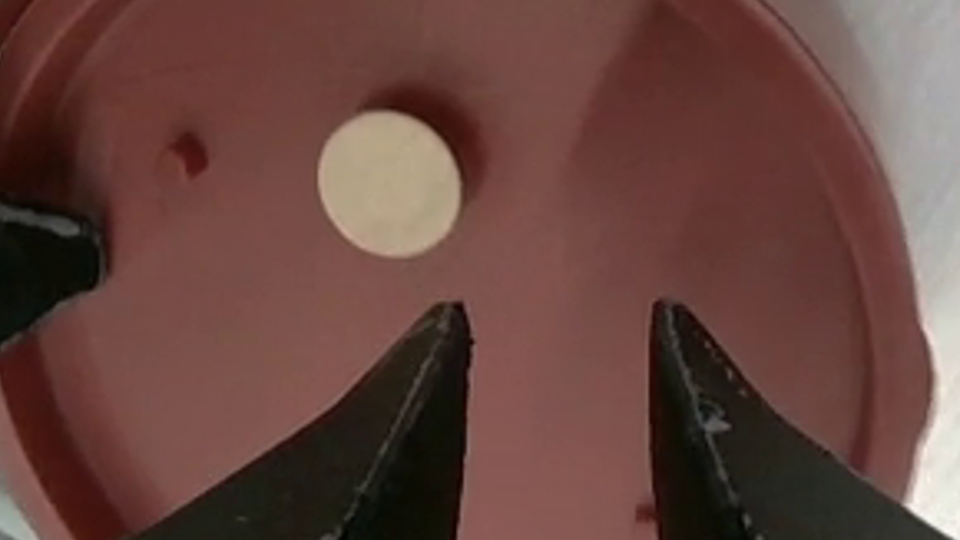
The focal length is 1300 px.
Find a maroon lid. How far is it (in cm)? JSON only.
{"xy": [571, 124], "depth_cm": 17.8}
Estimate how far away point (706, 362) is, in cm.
12.0
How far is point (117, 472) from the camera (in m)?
0.21
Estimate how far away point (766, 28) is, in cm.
16.4
